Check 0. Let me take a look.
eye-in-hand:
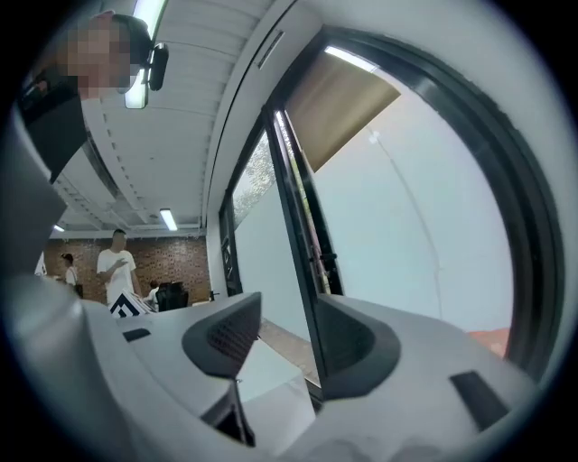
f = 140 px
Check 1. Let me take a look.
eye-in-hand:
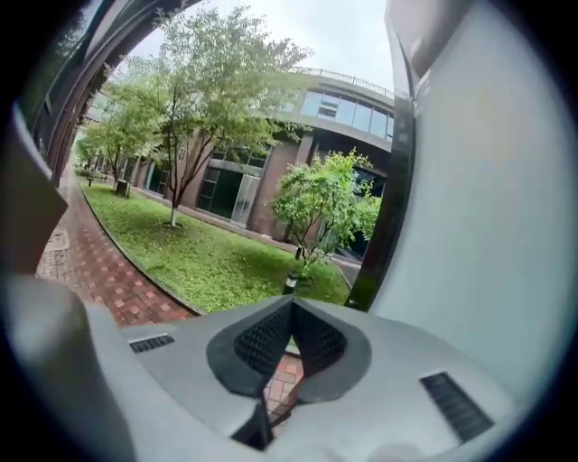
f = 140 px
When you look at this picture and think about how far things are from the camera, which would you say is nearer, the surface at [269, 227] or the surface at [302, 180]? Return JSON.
{"answer": "surface at [302, 180]"}
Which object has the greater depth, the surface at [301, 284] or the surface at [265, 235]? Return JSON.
{"answer": "surface at [265, 235]"}
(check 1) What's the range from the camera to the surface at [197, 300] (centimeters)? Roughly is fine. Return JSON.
{"answer_cm": 134}
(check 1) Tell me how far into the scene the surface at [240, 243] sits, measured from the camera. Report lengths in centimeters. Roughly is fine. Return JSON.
{"answer_cm": 404}
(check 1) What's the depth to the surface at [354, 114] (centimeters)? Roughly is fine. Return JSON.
{"answer_cm": 513}
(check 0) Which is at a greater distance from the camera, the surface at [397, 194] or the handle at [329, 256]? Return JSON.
{"answer": "handle at [329, 256]"}
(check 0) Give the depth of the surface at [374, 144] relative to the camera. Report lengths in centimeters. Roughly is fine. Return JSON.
{"answer_cm": 44}
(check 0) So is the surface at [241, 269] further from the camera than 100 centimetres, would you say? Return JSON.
{"answer": true}
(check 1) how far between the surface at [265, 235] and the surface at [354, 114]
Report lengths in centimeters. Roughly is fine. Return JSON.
{"answer_cm": 744}
